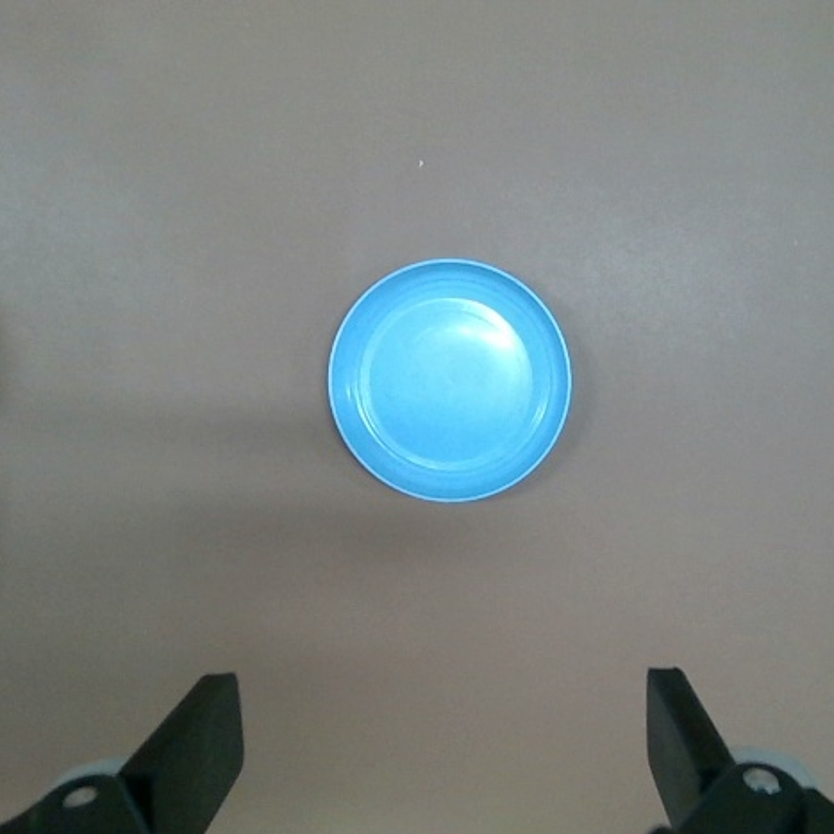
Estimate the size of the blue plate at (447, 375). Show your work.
Physical size ~ 19.6 cm
Edge pixels: (450, 259), (450, 500)
Apparent size = 500 - 259 = 241 px
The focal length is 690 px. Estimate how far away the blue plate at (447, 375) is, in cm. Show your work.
Distance = focal length * physical size / apparent size = 690 * 19.6 / 241 = 56.1 cm
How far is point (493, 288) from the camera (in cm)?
56.0
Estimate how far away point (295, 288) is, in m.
0.574
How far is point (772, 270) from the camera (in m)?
0.566
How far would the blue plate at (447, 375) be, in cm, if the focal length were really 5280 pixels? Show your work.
Distance = focal length * physical size / apparent size = 5280 * 19.6 / 241 = 429.4 cm
